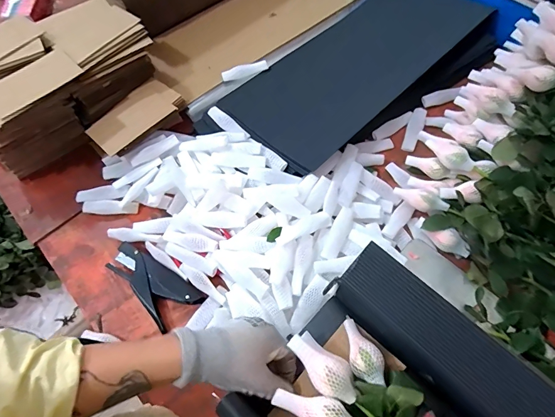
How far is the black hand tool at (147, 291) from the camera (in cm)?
53.7
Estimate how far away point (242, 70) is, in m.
0.684
